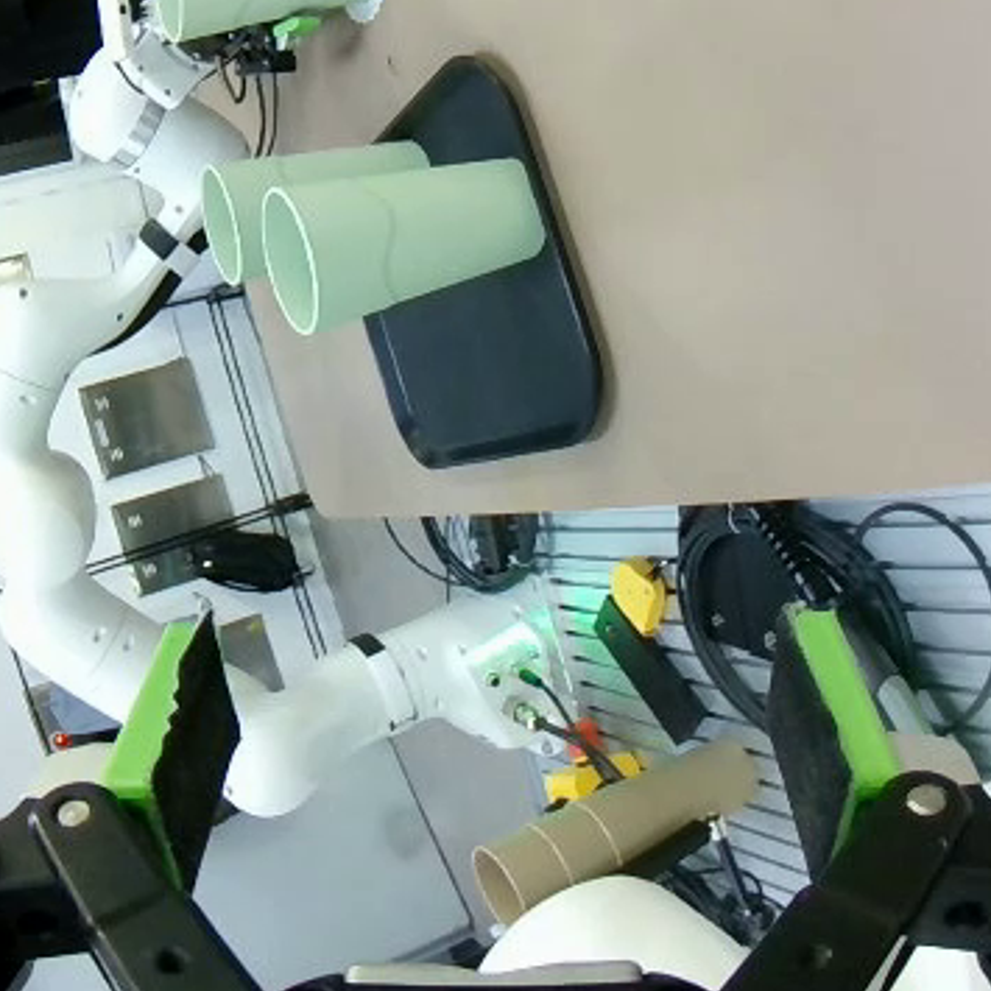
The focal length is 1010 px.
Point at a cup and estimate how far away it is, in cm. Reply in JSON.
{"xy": [353, 247], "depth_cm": 54.6}
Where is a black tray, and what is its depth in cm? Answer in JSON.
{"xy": [489, 361], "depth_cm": 73.2}
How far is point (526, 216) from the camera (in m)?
0.608
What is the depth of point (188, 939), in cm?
7.9
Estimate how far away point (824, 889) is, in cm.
8.3
